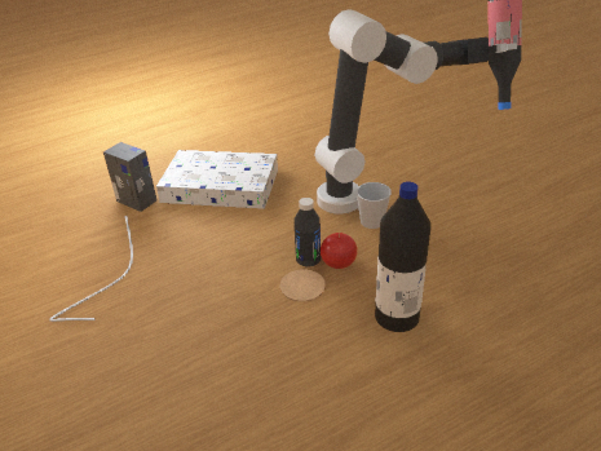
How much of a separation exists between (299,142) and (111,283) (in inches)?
29.15

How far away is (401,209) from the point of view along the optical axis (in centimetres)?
101.3

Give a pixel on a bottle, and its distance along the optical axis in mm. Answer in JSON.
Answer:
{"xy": [306, 234], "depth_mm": 1266}

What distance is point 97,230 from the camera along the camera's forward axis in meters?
1.459

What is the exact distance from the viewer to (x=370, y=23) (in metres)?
1.224

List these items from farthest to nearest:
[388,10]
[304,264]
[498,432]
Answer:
[388,10] > [304,264] > [498,432]

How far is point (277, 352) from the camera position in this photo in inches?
44.32

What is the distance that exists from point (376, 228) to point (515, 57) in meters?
0.536

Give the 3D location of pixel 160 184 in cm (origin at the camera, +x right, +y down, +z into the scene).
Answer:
(-36.5, -10.8, 152.1)

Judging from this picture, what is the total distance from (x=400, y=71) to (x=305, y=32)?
49.70 inches

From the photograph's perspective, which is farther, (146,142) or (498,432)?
(146,142)

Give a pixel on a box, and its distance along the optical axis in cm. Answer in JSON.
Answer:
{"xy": [131, 176], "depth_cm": 145.1}

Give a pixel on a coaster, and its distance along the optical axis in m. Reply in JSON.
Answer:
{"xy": [303, 286], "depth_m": 1.265}

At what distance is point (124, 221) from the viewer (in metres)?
1.486

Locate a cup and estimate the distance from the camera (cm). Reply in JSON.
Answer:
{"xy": [372, 208], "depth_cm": 137.7}

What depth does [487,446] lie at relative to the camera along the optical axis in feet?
3.139

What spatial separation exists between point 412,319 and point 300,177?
0.606 metres

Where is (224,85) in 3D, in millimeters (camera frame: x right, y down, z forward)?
(-276, -505, 2128)

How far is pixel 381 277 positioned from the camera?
1100mm

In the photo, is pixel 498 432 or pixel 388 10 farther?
pixel 388 10

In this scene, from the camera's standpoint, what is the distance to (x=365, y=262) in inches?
52.16
